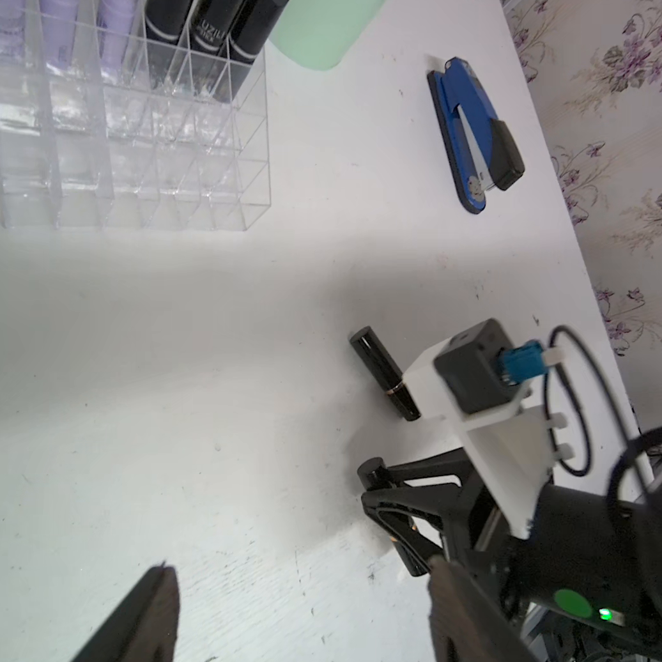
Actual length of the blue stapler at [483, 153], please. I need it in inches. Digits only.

5.6

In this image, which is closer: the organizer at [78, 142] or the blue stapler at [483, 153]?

organizer

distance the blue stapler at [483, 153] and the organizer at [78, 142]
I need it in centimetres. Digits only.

37.8

